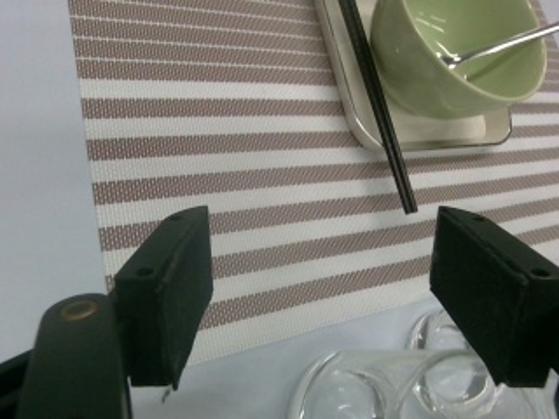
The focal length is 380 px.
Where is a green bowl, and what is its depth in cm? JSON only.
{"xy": [430, 82], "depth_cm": 22.0}
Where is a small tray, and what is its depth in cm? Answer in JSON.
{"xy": [425, 133], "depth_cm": 27.5}
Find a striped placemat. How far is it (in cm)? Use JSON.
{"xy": [219, 135], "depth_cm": 21.4}
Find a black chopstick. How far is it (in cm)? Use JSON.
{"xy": [404, 196], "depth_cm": 22.7}
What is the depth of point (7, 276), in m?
0.158
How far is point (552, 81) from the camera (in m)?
0.376
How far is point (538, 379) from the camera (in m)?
0.073
